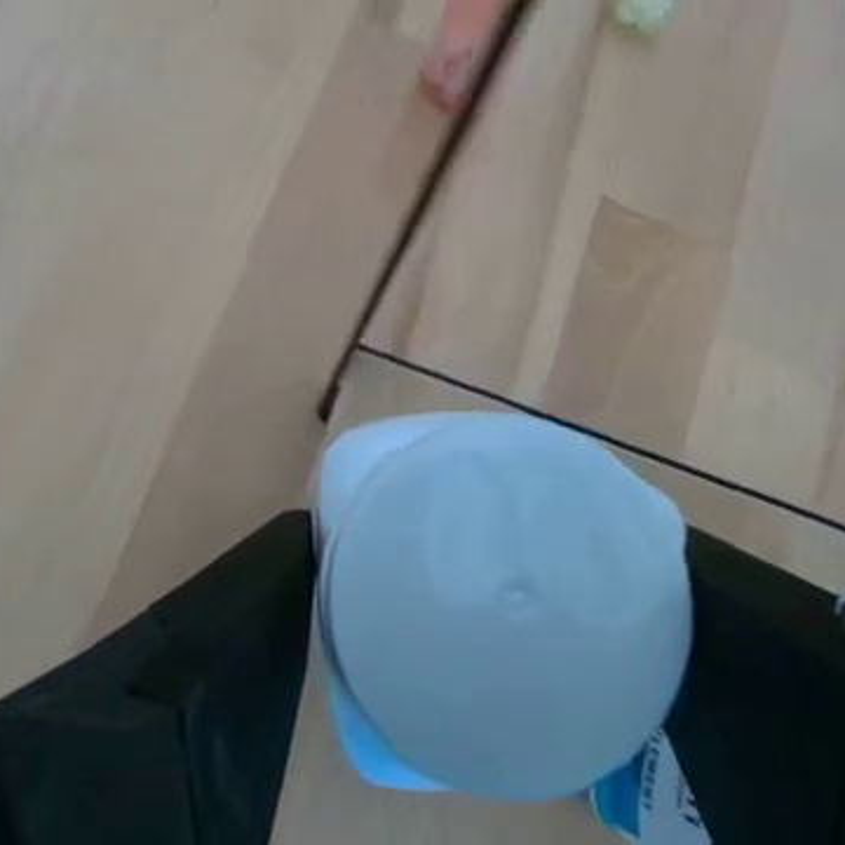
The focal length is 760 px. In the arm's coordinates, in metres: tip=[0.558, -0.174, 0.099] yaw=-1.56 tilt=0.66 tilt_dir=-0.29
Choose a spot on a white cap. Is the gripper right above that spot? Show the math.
White cap: at (503, 595)
Going straight down, the gripper lands at: (464, 549)
Gap right in the picture ≈ -0.002 m
Gap up in the picture ≈ -0.007 m
Picture right, in the arm's axes = (cos(yaw), sin(yaw)) = (cos(-1.56), sin(-1.56)) = (0.011, -1.000)
Picture up, in the arm's axes = (-sin(yaw), cos(yaw)) = (1.000, 0.011)
Move = gap right × picture right + gap up × picture up = -0.002 × (0.011, -1.000) + (-0.007) × (1.000, 0.011) = (-0.007, 0.002) m
New position = tip + move = (0.558, -0.174) + (-0.007, 0.002) = (0.551, -0.172) m
Length of the move = √((-0.007)² + 0.002²) = 0.007 m
Lined up (within 0.02 m)? 0.007 < 0.02, so yes
